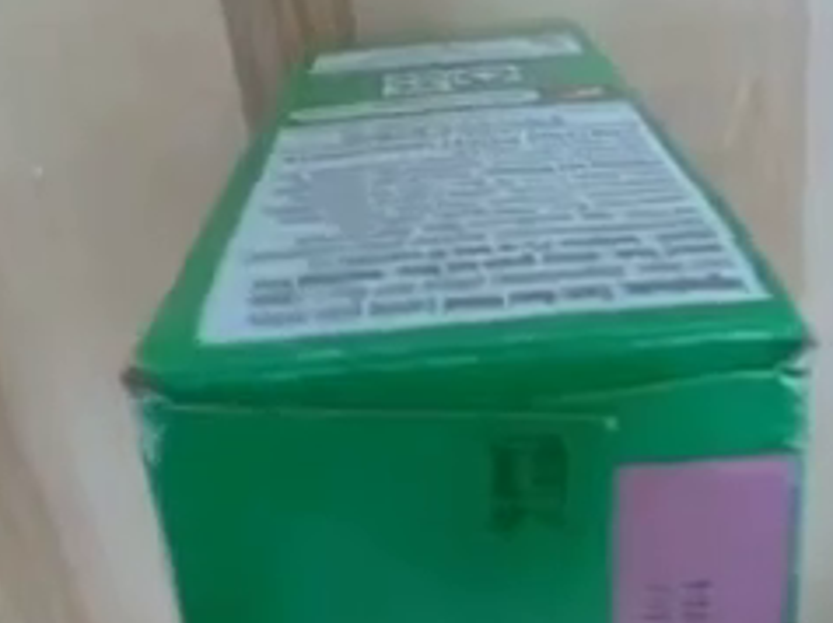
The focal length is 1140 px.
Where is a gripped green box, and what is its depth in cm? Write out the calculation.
Location: (488, 547)
Edge pixels: (173, 569), (794, 521)
Size in the image = sqrt((794 - 173)^2 + (569 - 521)^2) = 623 px
Real size: about 4.2 cm
Depth = focal length * real size / size in the image = 1140 * 4.2 / 623 = 7.7 cm
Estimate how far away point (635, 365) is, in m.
0.070
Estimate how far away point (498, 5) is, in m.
0.172
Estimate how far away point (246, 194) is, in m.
0.103
